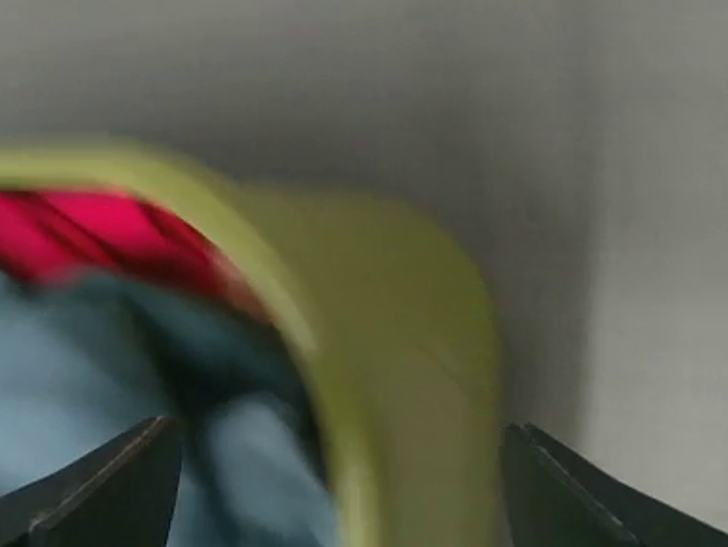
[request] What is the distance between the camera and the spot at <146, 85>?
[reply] Maybe 0.35 m.
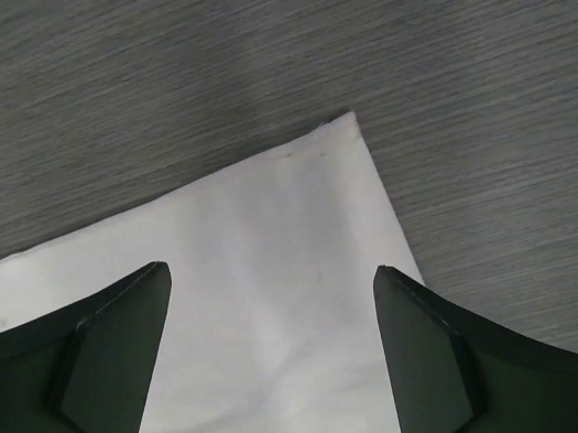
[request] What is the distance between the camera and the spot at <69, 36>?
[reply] Maybe 0.21 m.
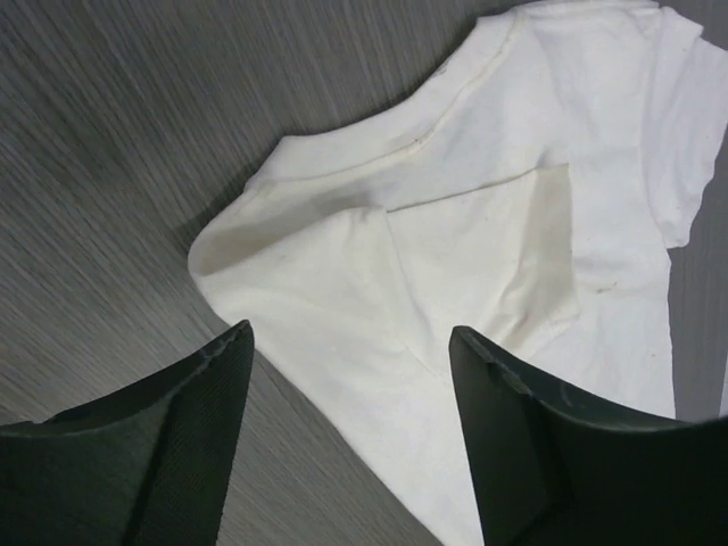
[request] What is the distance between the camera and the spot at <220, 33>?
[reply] Maybe 0.19 m.
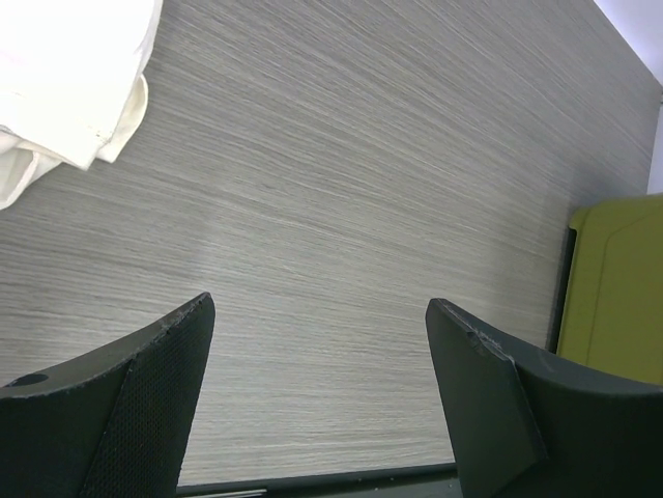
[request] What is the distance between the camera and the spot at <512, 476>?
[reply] Maybe 0.08 m.
